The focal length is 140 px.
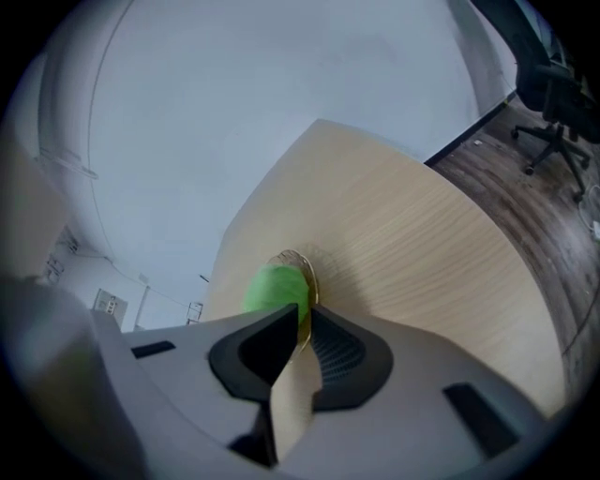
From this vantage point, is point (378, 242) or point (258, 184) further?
point (258, 184)

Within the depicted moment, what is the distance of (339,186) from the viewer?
227 millimetres

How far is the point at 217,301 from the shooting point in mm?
493

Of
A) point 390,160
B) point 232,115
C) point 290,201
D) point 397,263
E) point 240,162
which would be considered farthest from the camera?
point 240,162

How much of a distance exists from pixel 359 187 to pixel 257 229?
0.352m

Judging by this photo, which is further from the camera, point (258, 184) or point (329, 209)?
point (258, 184)

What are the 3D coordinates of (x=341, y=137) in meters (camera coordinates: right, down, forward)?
(0.097, -0.248, 0.298)

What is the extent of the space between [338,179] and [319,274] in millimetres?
167

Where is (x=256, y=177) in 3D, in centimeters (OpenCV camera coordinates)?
(-25.8, -34.4, 74.9)

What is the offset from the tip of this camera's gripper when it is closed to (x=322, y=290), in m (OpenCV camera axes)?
(0.032, 0.012, 0.063)

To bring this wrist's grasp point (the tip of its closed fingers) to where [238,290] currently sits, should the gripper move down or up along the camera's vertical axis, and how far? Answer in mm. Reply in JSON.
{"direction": "down", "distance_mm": 96}

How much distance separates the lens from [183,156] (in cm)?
57.9

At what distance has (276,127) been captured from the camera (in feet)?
1.858

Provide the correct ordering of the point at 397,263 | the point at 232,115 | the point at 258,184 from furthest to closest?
the point at 258,184
the point at 232,115
the point at 397,263

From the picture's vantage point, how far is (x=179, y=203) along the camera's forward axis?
0.793 metres

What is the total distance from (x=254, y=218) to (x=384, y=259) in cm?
48.9

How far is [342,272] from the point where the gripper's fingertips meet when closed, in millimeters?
76

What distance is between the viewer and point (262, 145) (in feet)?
2.046

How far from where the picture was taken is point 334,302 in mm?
149

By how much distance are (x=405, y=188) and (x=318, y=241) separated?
0.442ft

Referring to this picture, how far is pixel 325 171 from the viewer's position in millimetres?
283

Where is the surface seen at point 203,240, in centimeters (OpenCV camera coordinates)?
(-84.4, 2.0, 108.0)

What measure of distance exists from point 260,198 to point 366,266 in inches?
22.19

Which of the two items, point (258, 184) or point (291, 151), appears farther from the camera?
point (258, 184)

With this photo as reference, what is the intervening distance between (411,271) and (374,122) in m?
0.815

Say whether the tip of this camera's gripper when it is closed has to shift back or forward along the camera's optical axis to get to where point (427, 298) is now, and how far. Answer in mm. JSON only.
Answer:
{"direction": "back", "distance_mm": 22}

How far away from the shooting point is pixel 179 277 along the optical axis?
151.6 cm
